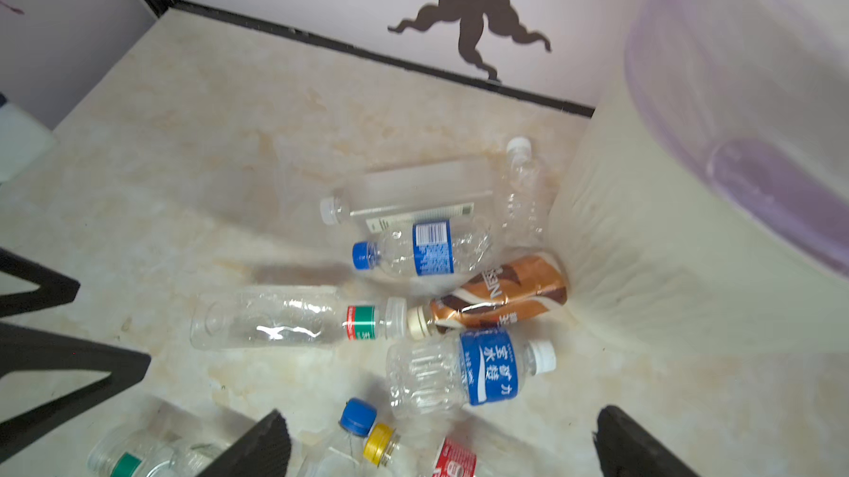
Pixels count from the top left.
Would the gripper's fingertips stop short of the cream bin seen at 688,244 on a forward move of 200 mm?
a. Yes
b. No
b
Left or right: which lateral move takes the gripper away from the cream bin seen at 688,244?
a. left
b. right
a
